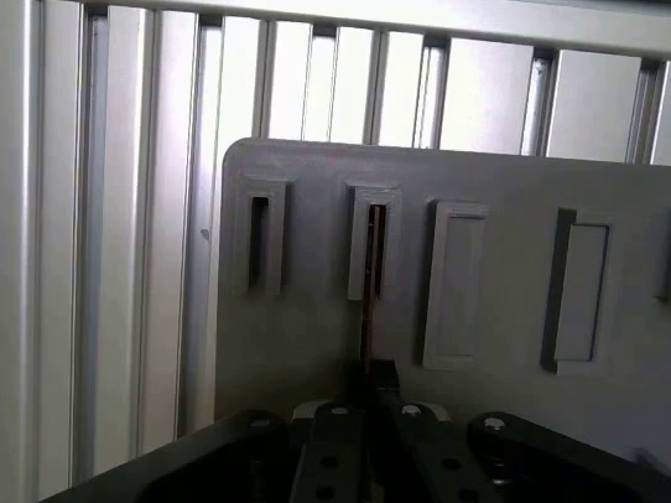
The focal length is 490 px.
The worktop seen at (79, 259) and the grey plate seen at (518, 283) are 0.158 meters apart.
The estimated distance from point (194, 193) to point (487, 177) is 0.103 meters.
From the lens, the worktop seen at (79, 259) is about 0.176 meters away.
